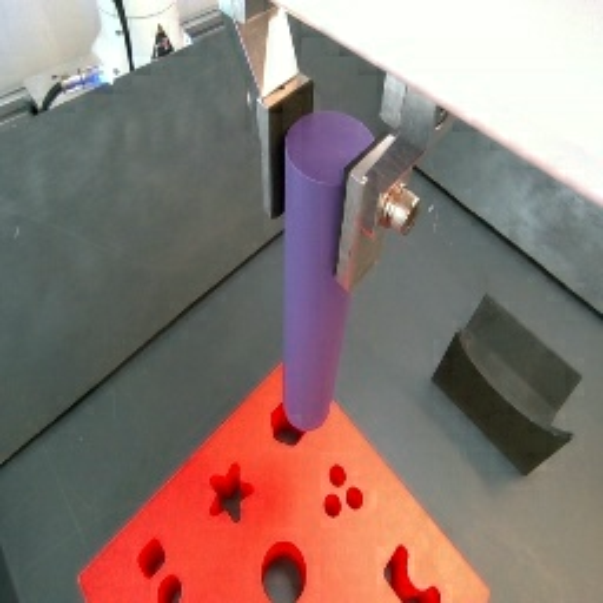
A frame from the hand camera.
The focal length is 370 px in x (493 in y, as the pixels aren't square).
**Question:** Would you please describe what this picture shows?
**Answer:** A gripper holds a purple cylinder above a red board with variously shaped holes, with a dark curved block lying nearby on a grey surface.

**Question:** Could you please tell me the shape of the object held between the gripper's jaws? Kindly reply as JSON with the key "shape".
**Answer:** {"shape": "cylinder"}

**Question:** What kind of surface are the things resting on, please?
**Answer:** A flat, dark grey surface

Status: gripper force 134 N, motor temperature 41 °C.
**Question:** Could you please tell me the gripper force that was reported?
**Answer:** The reported gripper force is 134 N.

**Question:** What's the distance to the red board at (236,547) from the camera position in meters?
**Answer:** ~0.294m.

